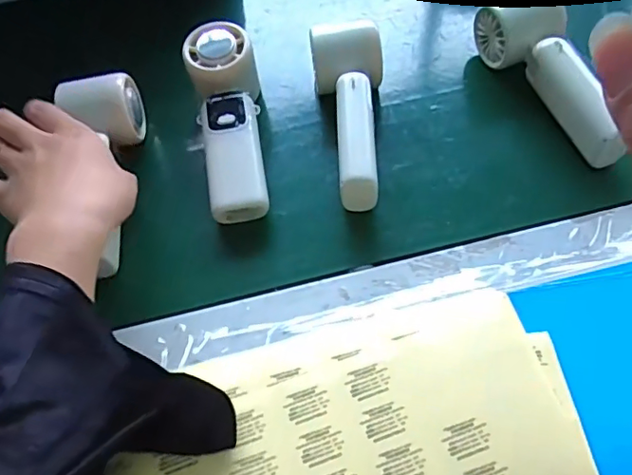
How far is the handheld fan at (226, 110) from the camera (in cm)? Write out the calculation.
Edges: (212, 21), (249, 221)
Actual size ≈ 16.2 cm
Size in pixels = √((249 − 212)² + (221 − 21)²) = 203 px
Focal length ≈ 540 px
Distance = focal length × actual size ÷ size in pixels = 540 × 16.2 ÷ 203 = 43.1 cm
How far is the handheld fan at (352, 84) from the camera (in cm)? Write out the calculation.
Edges: (343, 22), (364, 212)
Actual size ≈ 14.6 cm
Size in pixels = √((364 − 343)² + (212 − 22)²) = 191 px
Distance = focal length × actual size ÷ size in pixels = 540 × 14.6 ÷ 191 = 41.3 cm
